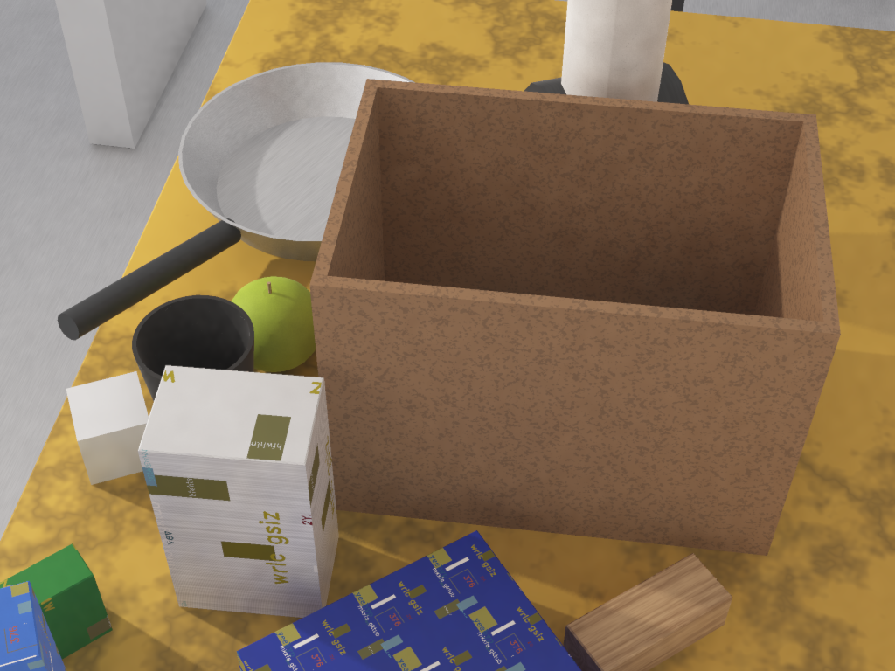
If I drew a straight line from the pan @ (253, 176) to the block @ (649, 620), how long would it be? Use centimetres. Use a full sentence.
The distance separating the pan @ (253, 176) and the block @ (649, 620) is roughly 54.9 cm.
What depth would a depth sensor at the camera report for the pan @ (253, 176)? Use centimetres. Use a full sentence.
The image puts the pan @ (253, 176) at a depth of 115.3 cm.
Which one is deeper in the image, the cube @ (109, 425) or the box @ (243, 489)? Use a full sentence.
Of the box @ (243, 489) and the cube @ (109, 425), the one farther from the camera is the cube.
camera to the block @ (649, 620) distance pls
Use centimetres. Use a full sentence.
Along the camera's viewing axis, the block @ (649, 620) is 81.7 cm out.
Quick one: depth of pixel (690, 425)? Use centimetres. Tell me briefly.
The distance from the camera to pixel (690, 425) is 80.4 cm.
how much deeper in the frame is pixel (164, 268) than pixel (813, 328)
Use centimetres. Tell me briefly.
Relative to pixel (813, 328), pixel (164, 268) is further back by 26.3 cm.
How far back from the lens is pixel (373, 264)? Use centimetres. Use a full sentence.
Relative to the camera, pixel (373, 264) sits at a depth of 94.7 cm.
